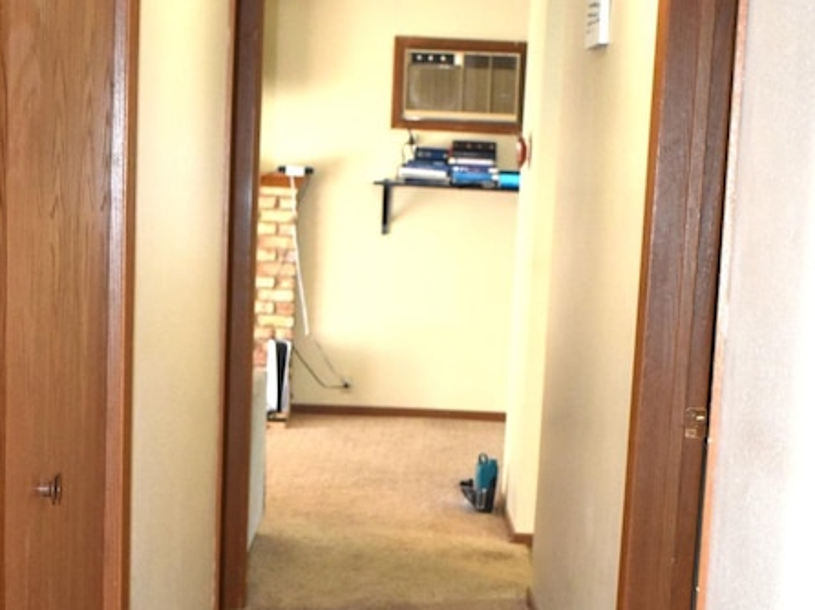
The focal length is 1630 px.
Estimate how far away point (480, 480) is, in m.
7.215
